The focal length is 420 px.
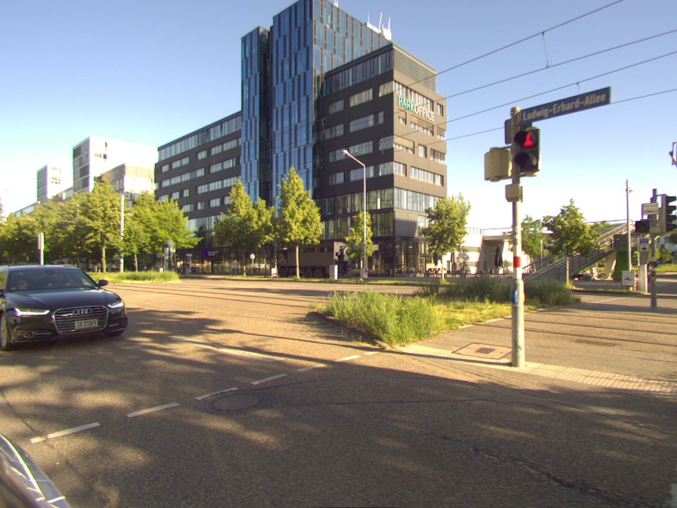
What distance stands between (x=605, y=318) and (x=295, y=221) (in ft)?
110

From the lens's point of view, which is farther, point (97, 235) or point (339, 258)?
point (97, 235)

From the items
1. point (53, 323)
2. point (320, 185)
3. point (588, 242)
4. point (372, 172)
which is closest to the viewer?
point (53, 323)

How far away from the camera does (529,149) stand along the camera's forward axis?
543cm

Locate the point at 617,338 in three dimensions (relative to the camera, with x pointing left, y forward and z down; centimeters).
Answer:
(-496, 728, 146)

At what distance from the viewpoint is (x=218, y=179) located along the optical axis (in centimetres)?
8043

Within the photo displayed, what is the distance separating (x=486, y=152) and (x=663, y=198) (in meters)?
9.68

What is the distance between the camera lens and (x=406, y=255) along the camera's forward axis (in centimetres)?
5339

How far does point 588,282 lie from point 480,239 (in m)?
31.2

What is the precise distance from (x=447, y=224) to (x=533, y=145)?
2597 cm

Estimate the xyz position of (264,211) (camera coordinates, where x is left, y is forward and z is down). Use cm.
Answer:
(875, 5040, -486)

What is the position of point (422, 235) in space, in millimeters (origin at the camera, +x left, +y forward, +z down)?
(-6377, 31880, -1356)

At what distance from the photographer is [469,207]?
76210 millimetres

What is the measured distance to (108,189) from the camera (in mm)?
51016

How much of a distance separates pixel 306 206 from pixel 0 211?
2940cm

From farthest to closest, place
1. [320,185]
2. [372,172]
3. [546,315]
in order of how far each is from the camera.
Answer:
1. [320,185]
2. [372,172]
3. [546,315]

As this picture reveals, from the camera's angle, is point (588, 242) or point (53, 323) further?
point (588, 242)

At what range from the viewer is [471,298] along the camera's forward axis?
1473 centimetres

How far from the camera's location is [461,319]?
9103 mm

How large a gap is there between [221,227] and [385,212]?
19965mm

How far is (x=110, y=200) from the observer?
49.4m

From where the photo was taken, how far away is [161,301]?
56.4 ft

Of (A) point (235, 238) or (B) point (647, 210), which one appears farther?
(A) point (235, 238)
